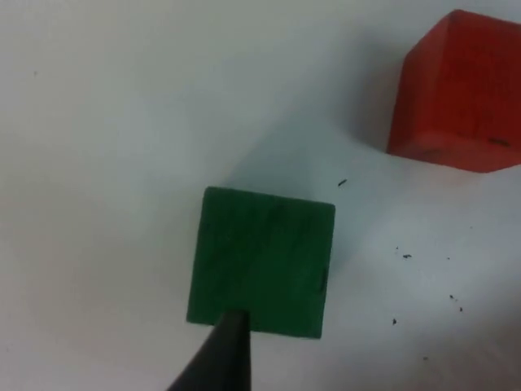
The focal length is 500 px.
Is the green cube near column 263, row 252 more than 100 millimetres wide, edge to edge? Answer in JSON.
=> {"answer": false}
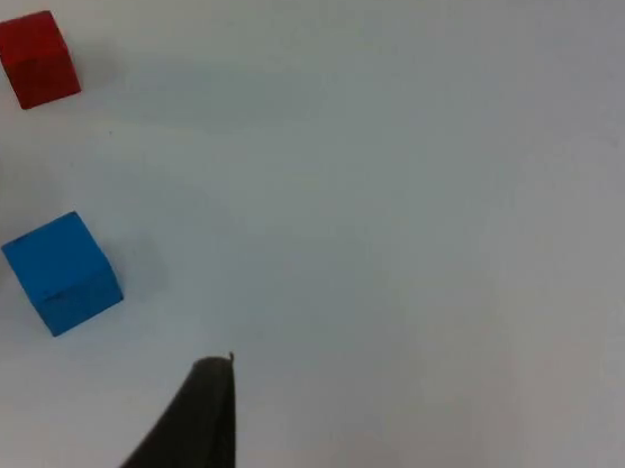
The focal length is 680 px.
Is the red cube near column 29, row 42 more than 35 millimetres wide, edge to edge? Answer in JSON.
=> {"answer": true}
